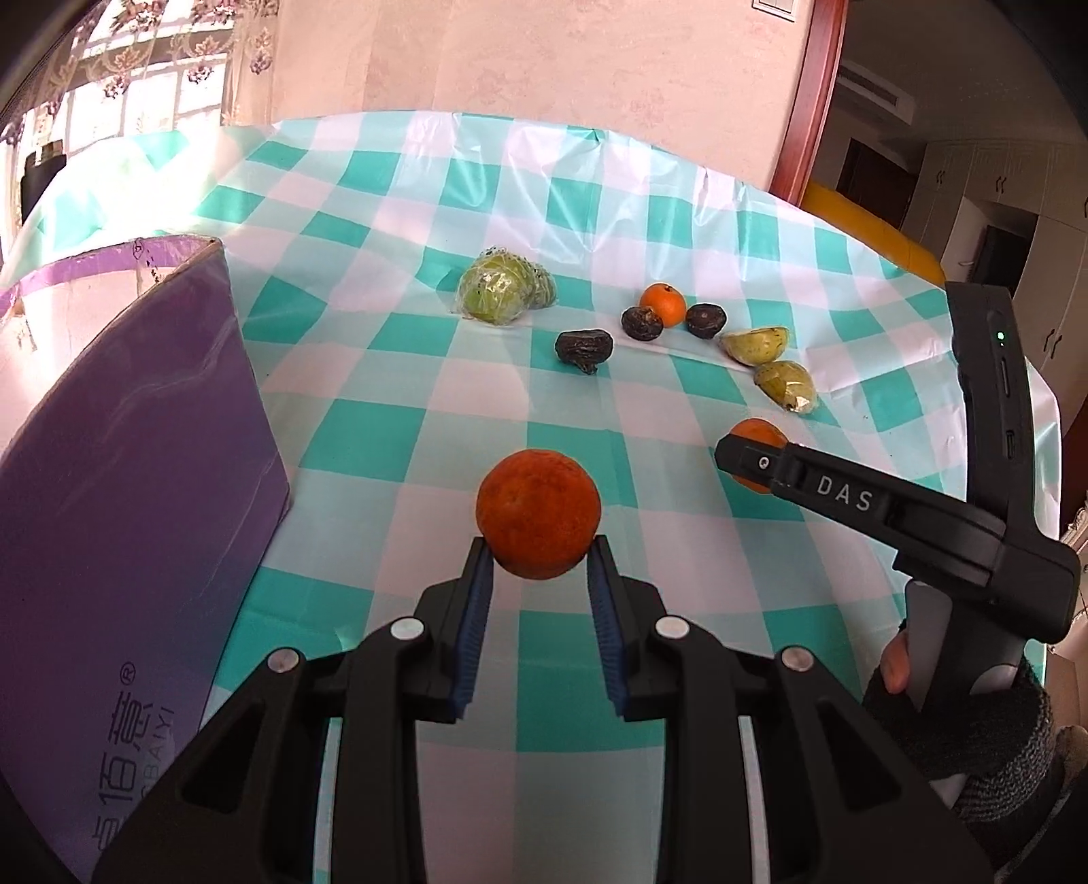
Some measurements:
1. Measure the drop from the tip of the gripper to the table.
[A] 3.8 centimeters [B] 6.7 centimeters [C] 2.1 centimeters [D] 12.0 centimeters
A
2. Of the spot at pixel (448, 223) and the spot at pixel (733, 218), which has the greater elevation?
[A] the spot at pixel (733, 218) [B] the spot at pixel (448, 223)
A
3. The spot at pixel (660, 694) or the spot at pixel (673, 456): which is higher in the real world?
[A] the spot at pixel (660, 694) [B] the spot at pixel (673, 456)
A
